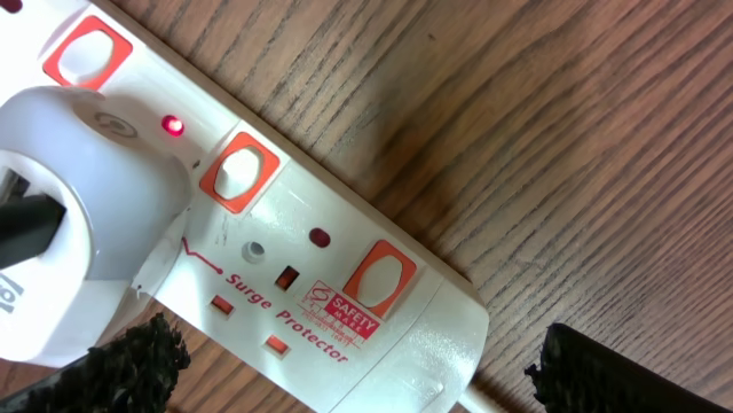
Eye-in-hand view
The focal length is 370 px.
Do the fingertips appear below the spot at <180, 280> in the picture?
yes
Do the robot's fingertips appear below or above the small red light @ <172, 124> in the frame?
below
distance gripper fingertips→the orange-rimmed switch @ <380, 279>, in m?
approx 0.026 metres
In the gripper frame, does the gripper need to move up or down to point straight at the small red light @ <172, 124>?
up
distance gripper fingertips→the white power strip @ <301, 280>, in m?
approx 0.032 metres
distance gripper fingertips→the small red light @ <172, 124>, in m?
approx 0.083 metres
